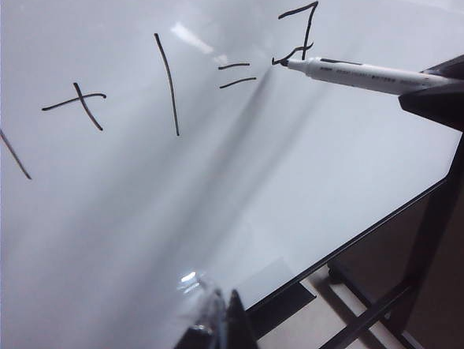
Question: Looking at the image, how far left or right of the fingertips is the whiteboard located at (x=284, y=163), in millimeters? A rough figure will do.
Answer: 32 to the right

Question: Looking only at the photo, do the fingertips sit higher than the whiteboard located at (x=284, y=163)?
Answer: no

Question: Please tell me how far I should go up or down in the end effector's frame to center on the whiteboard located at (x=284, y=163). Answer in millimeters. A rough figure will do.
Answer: 87 down

